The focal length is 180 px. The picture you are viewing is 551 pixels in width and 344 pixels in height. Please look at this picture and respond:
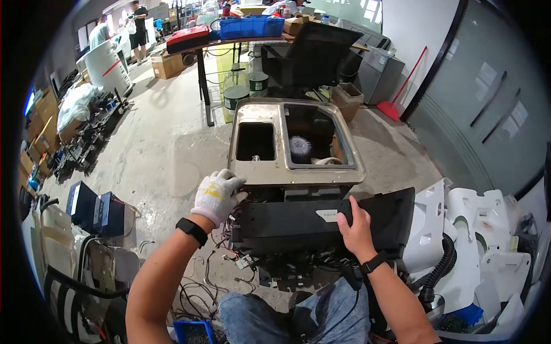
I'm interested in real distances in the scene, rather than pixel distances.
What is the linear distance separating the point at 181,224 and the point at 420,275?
89.1 cm

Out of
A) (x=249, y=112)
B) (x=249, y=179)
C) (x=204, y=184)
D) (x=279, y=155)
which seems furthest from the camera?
(x=249, y=112)

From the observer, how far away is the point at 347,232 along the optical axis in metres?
0.366

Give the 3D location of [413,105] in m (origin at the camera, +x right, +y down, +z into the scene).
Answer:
(1.594, -0.960, 1.691)

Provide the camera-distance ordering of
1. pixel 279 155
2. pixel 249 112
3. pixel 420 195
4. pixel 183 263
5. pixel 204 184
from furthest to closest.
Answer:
pixel 420 195, pixel 249 112, pixel 279 155, pixel 204 184, pixel 183 263

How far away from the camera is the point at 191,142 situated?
120.7 cm

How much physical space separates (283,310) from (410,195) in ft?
2.882

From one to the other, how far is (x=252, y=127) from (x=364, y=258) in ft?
5.318

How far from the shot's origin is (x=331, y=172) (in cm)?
47.4

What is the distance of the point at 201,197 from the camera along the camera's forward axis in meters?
0.310

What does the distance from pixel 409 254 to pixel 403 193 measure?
1.121 feet

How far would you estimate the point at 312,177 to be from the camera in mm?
454

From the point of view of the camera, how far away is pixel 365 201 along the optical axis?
1.022 meters

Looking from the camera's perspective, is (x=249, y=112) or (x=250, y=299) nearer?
(x=250, y=299)

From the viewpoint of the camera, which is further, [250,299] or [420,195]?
[420,195]

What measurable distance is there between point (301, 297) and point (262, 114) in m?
0.850

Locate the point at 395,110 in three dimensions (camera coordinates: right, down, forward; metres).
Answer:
(1.368, -0.899, 1.830)

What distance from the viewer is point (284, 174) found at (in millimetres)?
443

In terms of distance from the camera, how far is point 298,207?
1.321ft

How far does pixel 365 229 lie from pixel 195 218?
1.152 feet

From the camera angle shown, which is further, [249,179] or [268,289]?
[268,289]

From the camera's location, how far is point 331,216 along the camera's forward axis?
40.0cm

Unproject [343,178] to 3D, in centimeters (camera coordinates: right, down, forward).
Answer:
(14.8, -0.7, 46.5)
